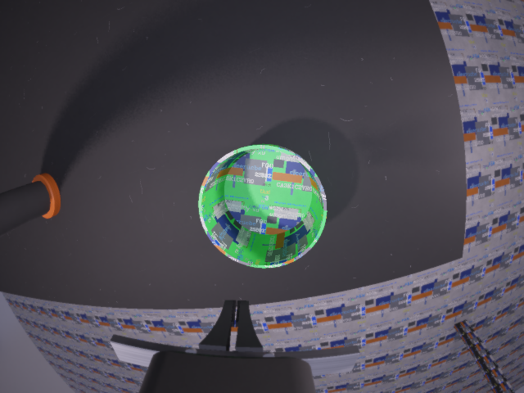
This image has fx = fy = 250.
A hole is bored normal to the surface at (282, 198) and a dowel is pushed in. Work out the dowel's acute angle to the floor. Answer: 90°
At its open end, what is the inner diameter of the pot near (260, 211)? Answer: 12 cm
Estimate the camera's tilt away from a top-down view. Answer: 17°
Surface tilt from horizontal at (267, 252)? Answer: 87°
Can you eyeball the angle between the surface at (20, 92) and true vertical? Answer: 90°
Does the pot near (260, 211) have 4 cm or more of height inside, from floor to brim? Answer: yes
